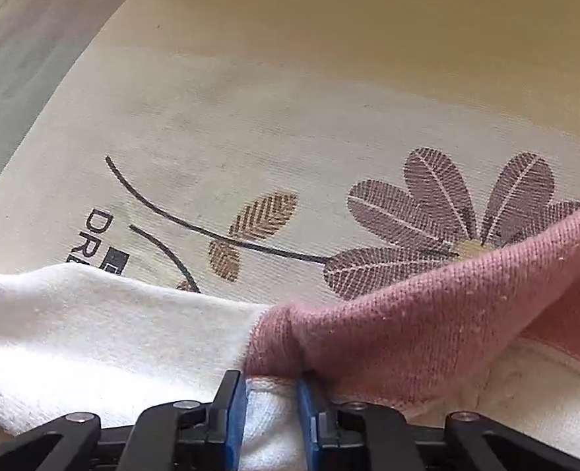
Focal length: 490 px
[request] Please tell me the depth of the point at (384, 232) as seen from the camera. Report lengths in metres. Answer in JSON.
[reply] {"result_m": 0.188}
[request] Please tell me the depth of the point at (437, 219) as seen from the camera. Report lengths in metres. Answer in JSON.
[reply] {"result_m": 0.183}
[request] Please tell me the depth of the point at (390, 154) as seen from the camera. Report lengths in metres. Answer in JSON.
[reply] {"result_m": 0.202}
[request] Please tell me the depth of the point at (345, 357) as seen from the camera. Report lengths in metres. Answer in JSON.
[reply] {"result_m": 0.129}
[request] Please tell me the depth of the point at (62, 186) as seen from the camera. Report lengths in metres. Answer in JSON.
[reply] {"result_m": 0.254}
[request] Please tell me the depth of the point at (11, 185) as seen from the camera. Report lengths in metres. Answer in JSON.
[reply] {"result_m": 0.271}
